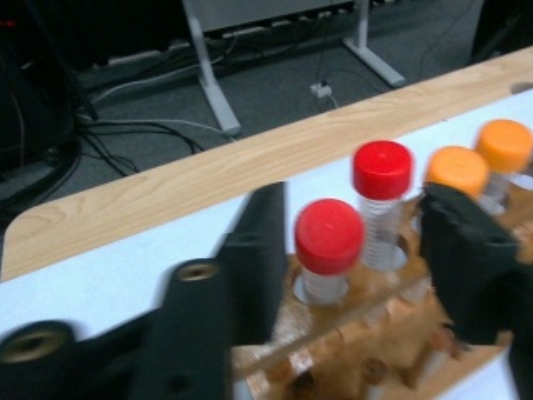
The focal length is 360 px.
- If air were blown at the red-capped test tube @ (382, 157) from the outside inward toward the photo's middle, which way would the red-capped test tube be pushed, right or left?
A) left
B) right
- A
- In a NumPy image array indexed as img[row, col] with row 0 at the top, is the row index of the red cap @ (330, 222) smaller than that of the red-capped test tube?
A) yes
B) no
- B
